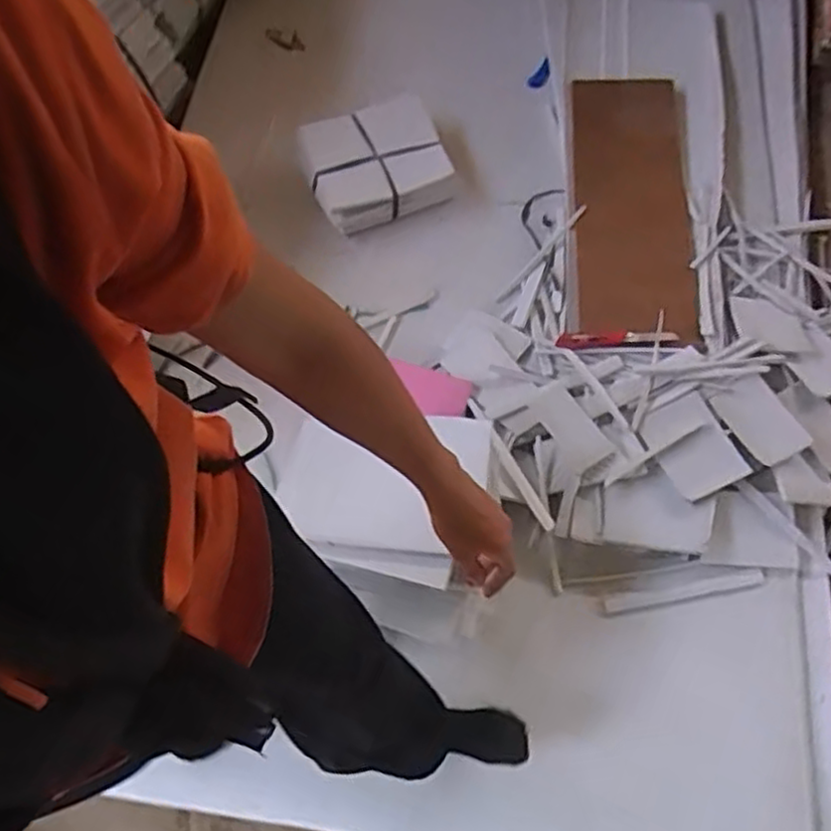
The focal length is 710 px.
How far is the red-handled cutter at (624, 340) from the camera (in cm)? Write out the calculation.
Edge pixels: (555, 342), (678, 338)
Real size across the line of sight ≈ 22.4 cm
Apparent size = √((678 − 555)² + (342 − 338)²) = 123 px
Depth = focal length × real size ÷ apparent size = 710 × 22.4 ÷ 123 = 129.3 cm
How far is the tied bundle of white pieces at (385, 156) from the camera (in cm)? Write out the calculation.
Edge pixels: (309, 186), (440, 142)
Real size across the line of sight ≈ 29.2 cm
Apparent size = √((440 − 309)² + (186 − 142)²) = 138 px
Depth = focal length × real size ÷ apparent size = 710 × 29.2 ÷ 138 = 150.2 cm
